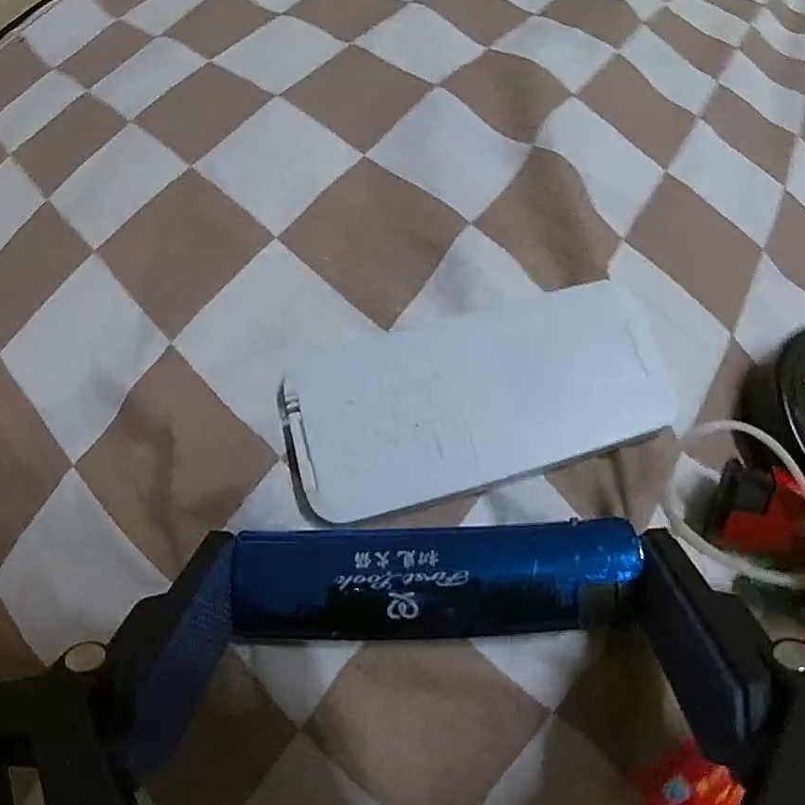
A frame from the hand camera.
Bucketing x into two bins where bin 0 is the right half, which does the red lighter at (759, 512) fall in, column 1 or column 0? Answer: column 0
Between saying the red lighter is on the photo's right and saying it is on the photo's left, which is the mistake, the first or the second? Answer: the second
